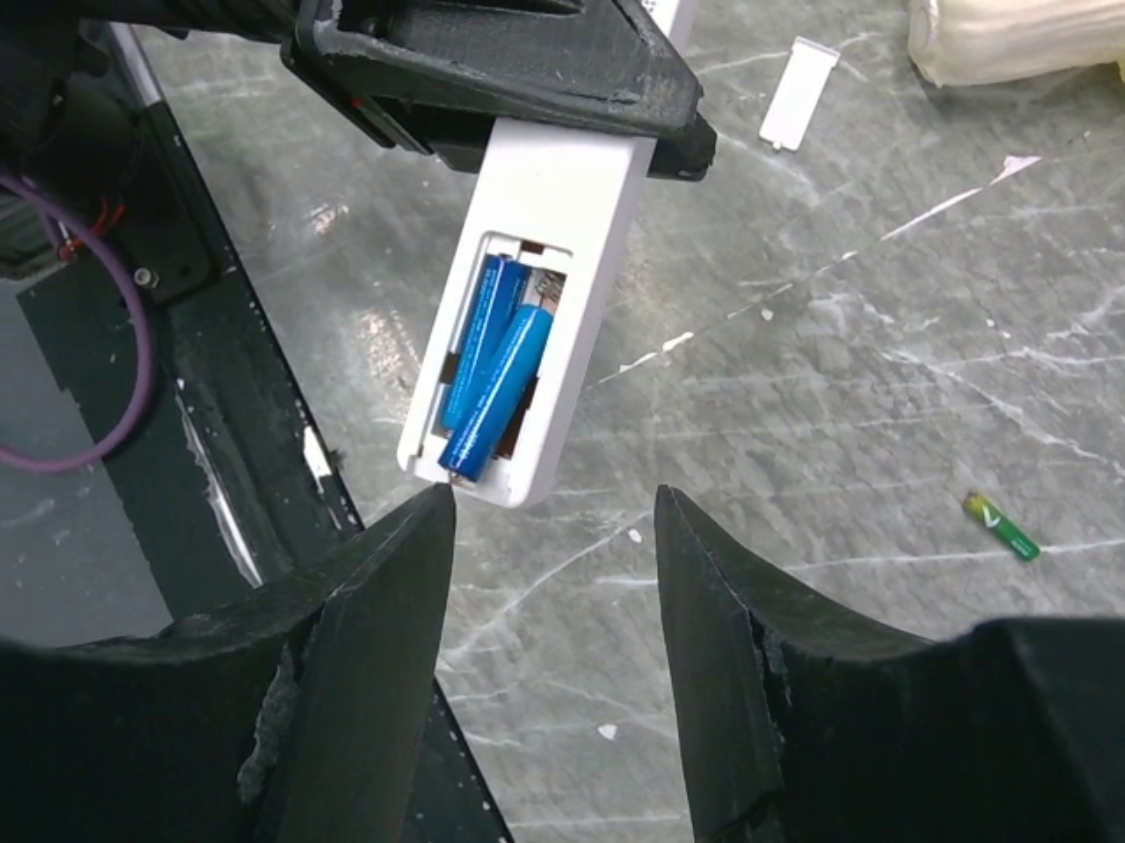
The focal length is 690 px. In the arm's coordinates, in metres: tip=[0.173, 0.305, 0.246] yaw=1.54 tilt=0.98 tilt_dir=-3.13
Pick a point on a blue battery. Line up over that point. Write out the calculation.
Blue battery: at (514, 367)
Where the gripper would land: (601, 493)
Offset right in the image ≈ -0.009 m
Offset up in the image ≈ 0.031 m
Image right, in the arm's axes = (cos(yaw), sin(yaw)) = (cos(1.54), sin(1.54)) = (0.031, 1.000)
Image up, in the arm's axes = (-sin(yaw), cos(yaw)) = (-1.000, 0.031)
Move = offset right * image right + offset up * image up = -0.009 * (0.031, 1.000) + 0.031 * (-1.000, 0.031) = (-0.031, -0.008) m
New position = tip + move = (0.173, 0.305) + (-0.031, -0.008) = (0.142, 0.297) m
Length of the move = sqrt((-0.031)^2 + (-0.008)^2) = 0.032 m
Lined up to begin with (within 0.02 m)? 0.032 >= 0.02, so no
